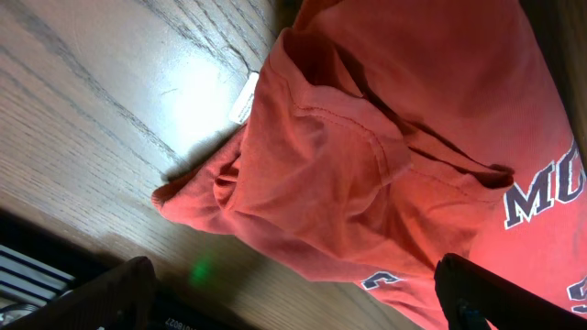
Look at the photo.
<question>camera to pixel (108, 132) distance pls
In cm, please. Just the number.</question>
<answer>17.6</answer>
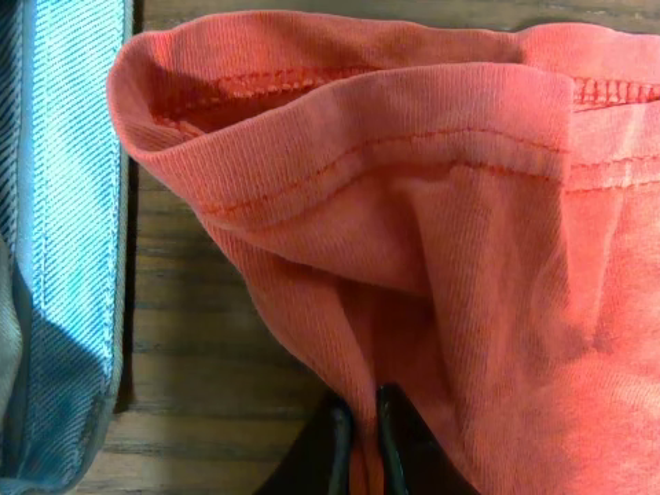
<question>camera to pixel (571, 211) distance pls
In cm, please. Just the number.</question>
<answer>9.6</answer>
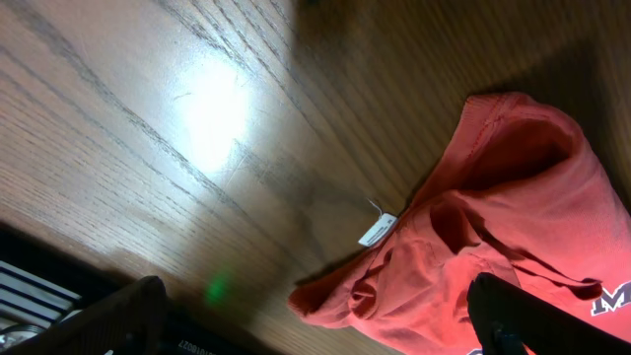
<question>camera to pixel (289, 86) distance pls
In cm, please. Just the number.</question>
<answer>15.7</answer>
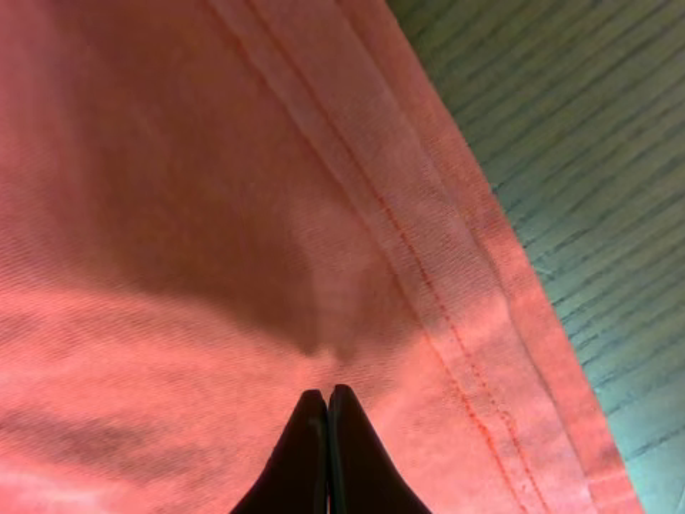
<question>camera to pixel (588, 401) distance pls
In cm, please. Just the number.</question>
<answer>11.8</answer>
